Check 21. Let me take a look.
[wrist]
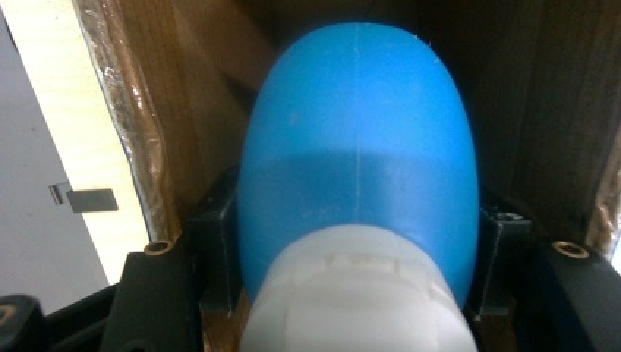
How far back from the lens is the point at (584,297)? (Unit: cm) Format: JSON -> {"value_cm": 5.7}
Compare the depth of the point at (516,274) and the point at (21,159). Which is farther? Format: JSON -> {"value": "point at (21,159)"}
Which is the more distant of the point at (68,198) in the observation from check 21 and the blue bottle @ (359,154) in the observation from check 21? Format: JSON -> {"value": "point at (68,198) in the observation from check 21"}
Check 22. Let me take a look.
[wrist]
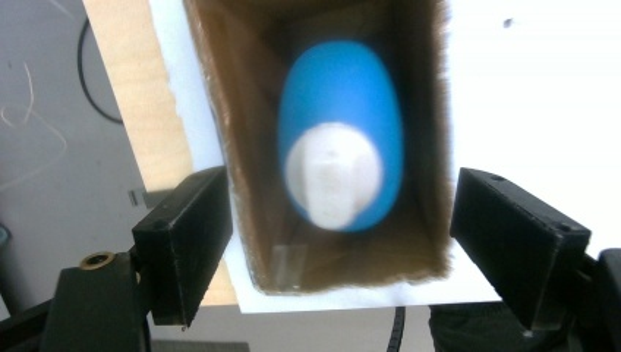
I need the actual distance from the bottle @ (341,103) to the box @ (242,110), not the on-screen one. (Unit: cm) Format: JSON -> {"value_cm": 5.4}
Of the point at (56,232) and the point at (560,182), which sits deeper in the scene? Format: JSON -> {"value": "point at (56,232)"}
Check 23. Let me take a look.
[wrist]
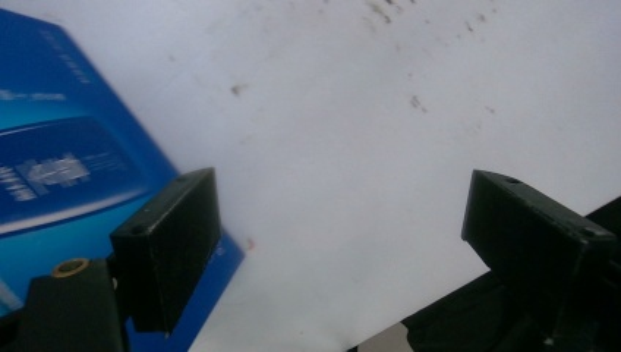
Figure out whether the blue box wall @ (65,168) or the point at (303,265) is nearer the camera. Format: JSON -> {"value": "blue box wall @ (65,168)"}
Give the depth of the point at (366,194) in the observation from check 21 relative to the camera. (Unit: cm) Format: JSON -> {"value_cm": 6.8}
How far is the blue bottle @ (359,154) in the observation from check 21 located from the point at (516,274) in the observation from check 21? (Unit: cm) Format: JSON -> {"value_cm": 5.0}
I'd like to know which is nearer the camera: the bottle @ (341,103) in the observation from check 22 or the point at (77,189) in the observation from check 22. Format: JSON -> {"value": "bottle @ (341,103) in the observation from check 22"}
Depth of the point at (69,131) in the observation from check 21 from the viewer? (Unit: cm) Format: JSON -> {"value_cm": 26.6}
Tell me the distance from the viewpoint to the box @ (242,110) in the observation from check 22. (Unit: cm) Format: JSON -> {"value_cm": 16.2}
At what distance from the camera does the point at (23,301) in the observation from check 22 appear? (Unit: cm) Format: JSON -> {"value_cm": 141.1}
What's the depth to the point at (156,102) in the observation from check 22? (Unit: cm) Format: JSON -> {"value_cm": 33.9}
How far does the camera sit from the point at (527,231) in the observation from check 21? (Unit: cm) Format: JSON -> {"value_cm": 7.4}
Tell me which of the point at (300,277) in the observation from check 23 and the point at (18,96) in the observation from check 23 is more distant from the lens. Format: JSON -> {"value": "point at (300,277) in the observation from check 23"}
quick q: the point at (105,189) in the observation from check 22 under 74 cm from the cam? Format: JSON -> {"value": false}
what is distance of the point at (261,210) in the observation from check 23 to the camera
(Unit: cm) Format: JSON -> {"value_cm": 28.3}
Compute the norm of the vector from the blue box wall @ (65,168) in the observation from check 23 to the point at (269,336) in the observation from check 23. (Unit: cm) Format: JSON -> {"value_cm": 23.7}
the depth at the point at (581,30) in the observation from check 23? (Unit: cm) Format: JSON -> {"value_cm": 23.0}
